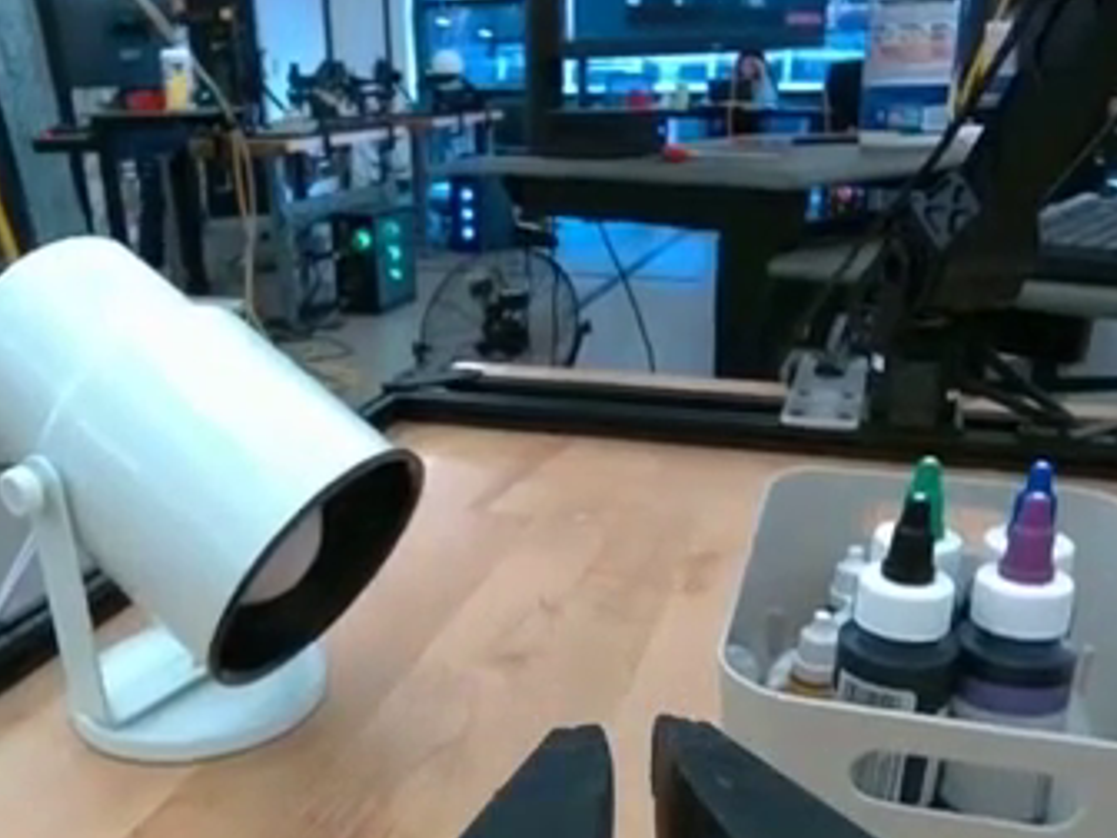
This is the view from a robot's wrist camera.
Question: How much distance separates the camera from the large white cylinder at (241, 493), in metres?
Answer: 0.359 m

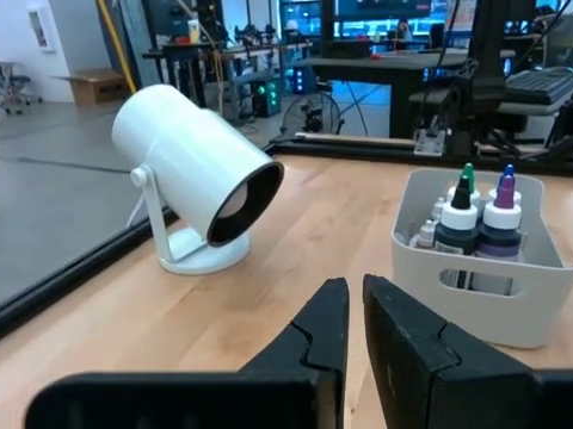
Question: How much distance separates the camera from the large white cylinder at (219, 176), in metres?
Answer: 0.355 m

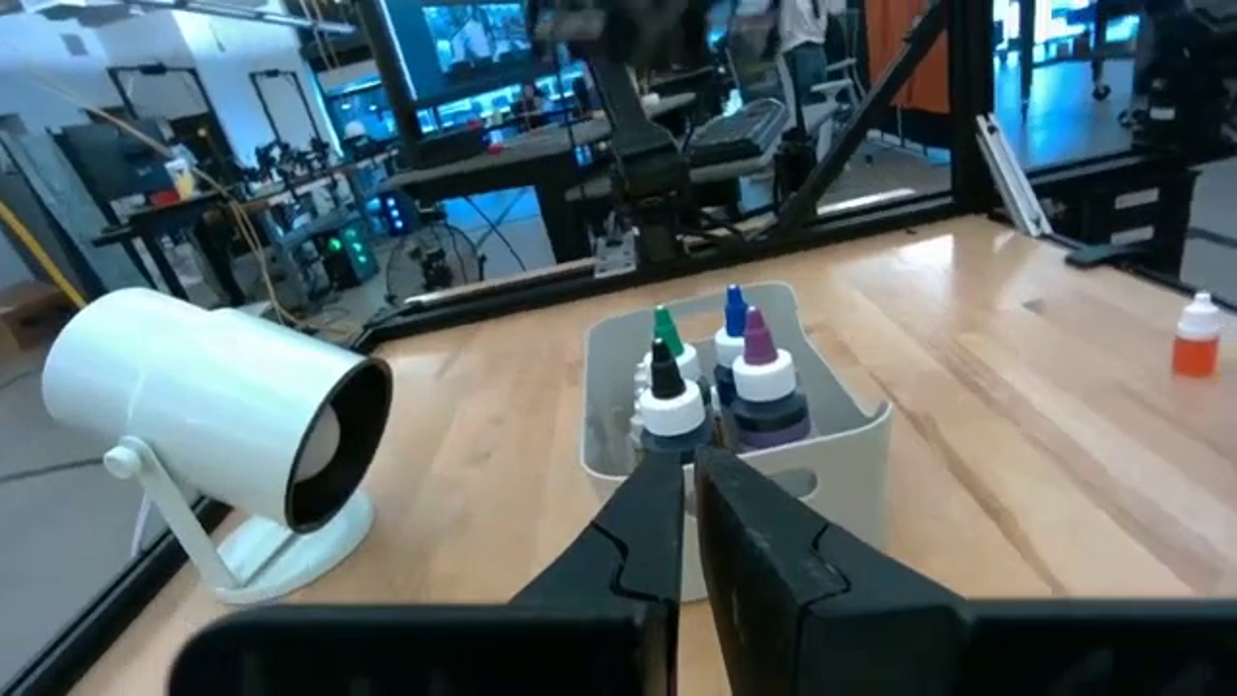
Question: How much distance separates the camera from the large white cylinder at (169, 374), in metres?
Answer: 0.330 m

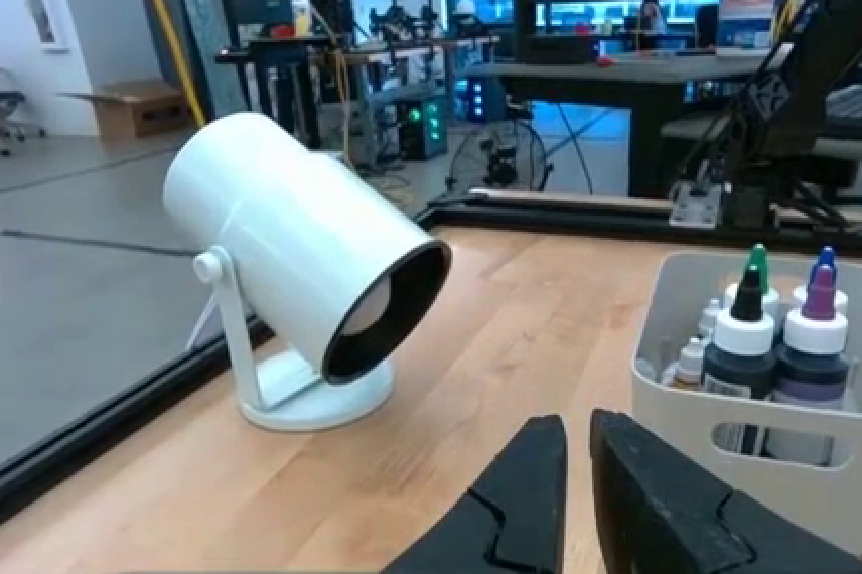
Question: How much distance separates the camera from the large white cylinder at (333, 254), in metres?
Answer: 0.360 m

